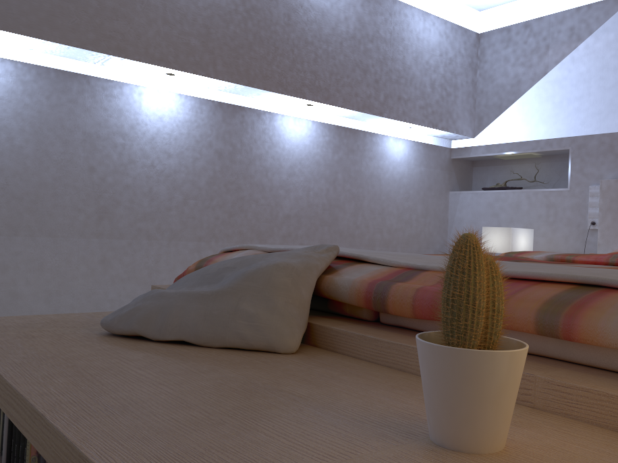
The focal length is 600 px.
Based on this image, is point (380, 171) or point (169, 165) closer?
point (169, 165)

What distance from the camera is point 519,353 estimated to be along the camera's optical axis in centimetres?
73

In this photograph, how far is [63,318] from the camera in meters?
1.62

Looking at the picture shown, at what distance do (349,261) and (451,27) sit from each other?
340cm

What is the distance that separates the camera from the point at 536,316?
1.04 metres

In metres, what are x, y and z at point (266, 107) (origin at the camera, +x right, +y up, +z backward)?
(-0.26, 0.77, -3.73)

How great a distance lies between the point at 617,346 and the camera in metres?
0.94

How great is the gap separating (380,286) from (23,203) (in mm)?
2173

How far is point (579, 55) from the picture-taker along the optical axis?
4038mm

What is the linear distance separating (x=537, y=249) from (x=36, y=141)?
10.7 feet

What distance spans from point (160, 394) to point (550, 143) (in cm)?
388

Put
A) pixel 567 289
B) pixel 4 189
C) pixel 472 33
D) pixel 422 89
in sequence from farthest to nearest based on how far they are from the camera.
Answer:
pixel 472 33 > pixel 422 89 > pixel 4 189 > pixel 567 289

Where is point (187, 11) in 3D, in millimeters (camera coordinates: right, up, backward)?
(-637, 1156, -3129)

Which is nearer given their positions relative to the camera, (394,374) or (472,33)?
(394,374)

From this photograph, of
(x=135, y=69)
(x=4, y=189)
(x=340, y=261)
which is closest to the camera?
(x=340, y=261)

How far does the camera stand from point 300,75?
11.8 feet

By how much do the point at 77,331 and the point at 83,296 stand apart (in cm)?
174

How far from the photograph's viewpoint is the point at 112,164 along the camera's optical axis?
10.3 ft

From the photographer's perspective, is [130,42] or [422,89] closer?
[130,42]

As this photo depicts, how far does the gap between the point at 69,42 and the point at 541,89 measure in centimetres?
315

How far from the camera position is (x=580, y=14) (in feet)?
13.2

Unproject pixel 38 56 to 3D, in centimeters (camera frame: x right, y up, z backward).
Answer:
(-130, 84, -290)

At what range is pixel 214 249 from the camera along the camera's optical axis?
3530 mm
